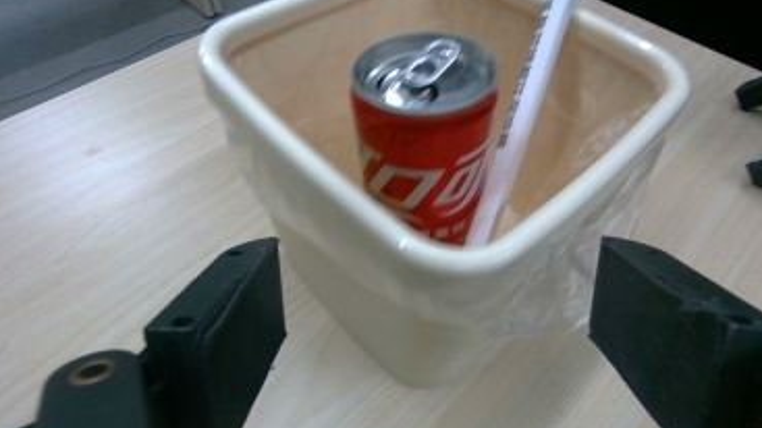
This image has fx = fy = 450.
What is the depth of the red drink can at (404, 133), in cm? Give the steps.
Real span ≈ 5.0 cm
Endpoints: (358, 129), (488, 142)
Span in pixels = √((488 - 358)² + (142 - 129)²) = 131 px
Distance from the camera = focal length × real span / span in pixels = 450 × 5.0 / 131 = 17.2 cm
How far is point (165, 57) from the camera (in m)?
0.422
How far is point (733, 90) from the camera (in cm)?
41.7
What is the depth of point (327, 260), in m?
0.208
